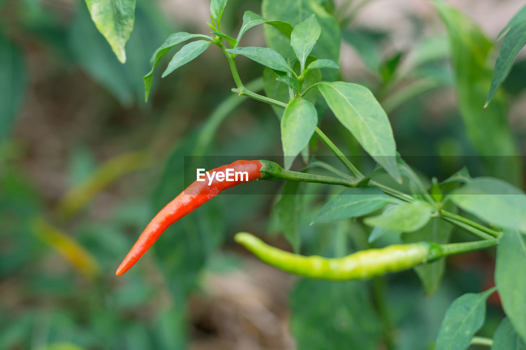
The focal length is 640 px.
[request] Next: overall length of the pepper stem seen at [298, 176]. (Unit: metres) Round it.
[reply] 0.03
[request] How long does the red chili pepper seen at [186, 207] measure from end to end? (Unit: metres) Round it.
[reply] 0.06
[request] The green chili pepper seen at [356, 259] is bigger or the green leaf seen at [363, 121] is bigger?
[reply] green chili pepper
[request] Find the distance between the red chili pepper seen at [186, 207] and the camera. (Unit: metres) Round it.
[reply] 0.20
